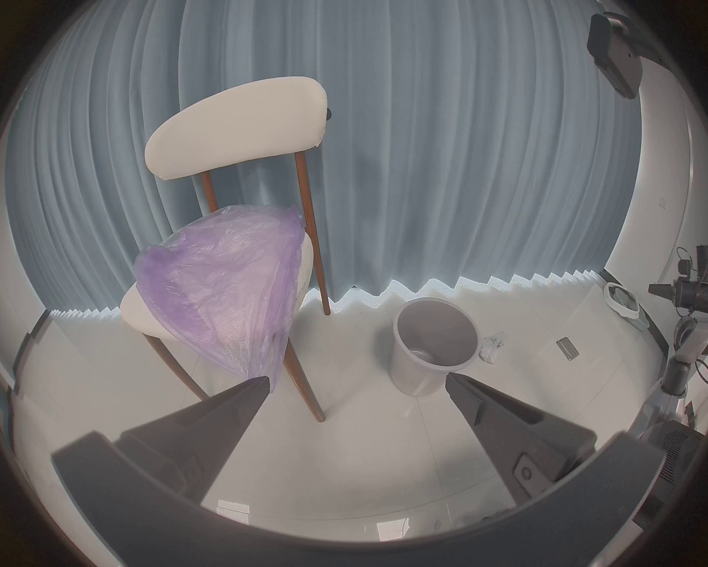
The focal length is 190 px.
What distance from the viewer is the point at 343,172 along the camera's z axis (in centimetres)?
55.9

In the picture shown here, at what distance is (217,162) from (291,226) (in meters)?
0.314

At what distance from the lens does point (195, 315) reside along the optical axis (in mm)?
205

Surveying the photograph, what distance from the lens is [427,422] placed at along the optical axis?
454 mm

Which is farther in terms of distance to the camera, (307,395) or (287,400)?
(287,400)

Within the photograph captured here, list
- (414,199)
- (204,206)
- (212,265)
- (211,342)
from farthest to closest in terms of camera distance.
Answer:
(414,199) → (204,206) → (212,265) → (211,342)

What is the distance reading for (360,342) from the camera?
69.6 cm

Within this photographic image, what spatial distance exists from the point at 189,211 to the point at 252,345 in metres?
0.663

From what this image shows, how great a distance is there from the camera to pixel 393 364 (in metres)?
0.520

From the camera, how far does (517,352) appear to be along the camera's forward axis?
596mm

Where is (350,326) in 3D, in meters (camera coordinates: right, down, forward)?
(-0.013, 0.170, 0.753)

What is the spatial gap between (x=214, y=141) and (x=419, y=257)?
0.787 m

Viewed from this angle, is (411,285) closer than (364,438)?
No

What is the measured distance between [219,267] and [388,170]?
1.679ft

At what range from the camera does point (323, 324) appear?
76.6 cm

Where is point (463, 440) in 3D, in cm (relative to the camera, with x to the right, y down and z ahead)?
(31.1, 44.0, 39.5)

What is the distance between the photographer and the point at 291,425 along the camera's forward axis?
0.460 metres

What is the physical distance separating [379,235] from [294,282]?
45.2cm

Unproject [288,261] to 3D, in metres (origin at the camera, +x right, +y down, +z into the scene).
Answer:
(-0.107, -0.037, 0.300)

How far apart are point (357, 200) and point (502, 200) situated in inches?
24.43

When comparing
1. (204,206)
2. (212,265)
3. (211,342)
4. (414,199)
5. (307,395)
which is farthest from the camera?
(414,199)

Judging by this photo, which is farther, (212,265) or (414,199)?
(414,199)

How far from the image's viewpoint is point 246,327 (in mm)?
201
